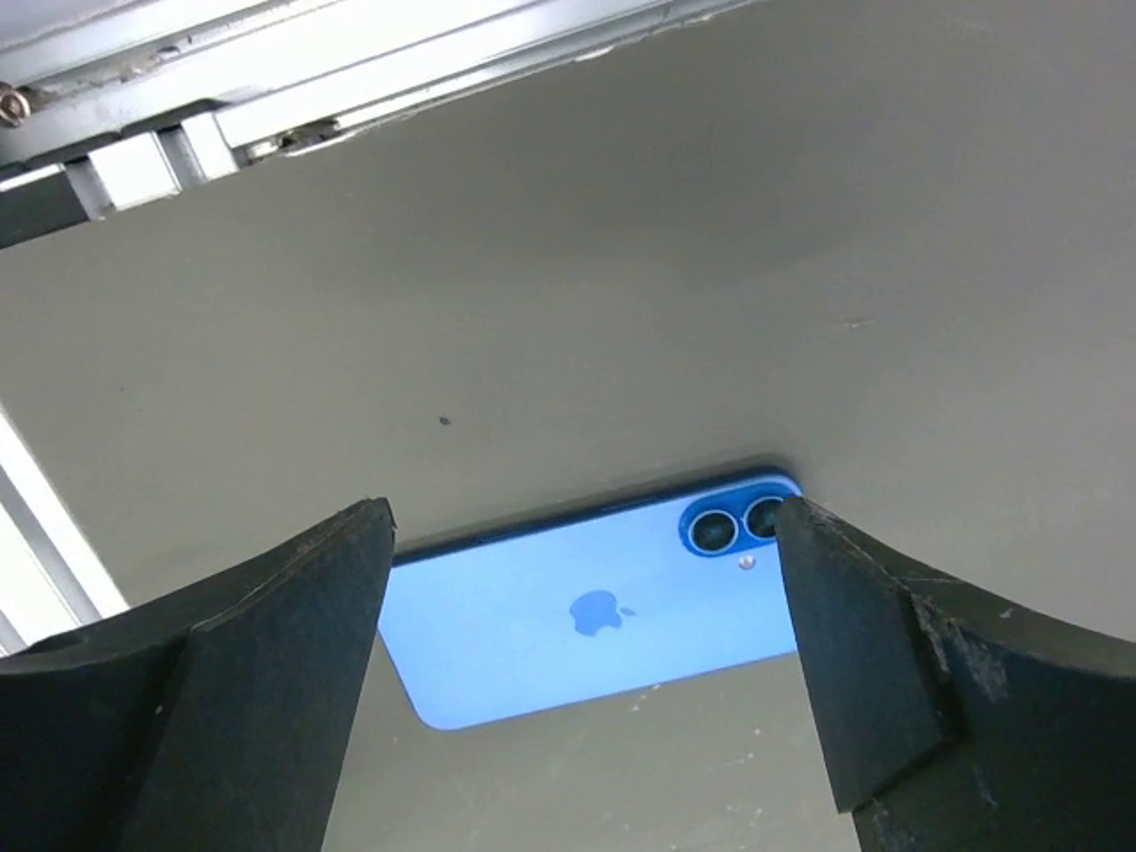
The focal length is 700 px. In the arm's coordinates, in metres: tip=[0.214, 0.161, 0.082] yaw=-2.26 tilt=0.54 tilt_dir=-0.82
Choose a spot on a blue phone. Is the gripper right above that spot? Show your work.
Blue phone: pixel (622, 599)
Going straight down, the gripper lands at: (566, 416)
Offset right in the picture ≈ 0.017 m
Offset up in the picture ≈ -0.063 m
Picture right, in the arm's axes = (cos(yaw), sin(yaw)) = (cos(-2.26), sin(-2.26)) = (-0.636, -0.772)
Picture up, in the arm's axes = (-sin(yaw), cos(yaw)) = (0.772, -0.636)
Move = offset right × picture right + offset up × picture up = 0.017 × (-0.636, -0.772) + (-0.063) × (0.772, -0.636) = (-0.059, 0.027) m
Goal = tip + move = (0.214, 0.161) + (-0.059, 0.027) = (0.155, 0.188) m
Distance to move = √((-0.059)² + 0.027²) = 0.065 m
Lined up (within 0.02 m)? 0.065 ≥ 0.02, so no
